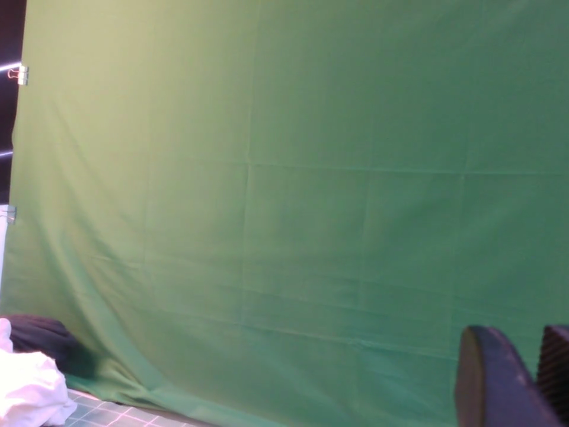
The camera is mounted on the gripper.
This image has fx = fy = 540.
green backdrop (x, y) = (x=317, y=178)
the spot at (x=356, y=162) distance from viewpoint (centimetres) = 73.2
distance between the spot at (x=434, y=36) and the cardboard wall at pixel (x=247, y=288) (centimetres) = Not in frame
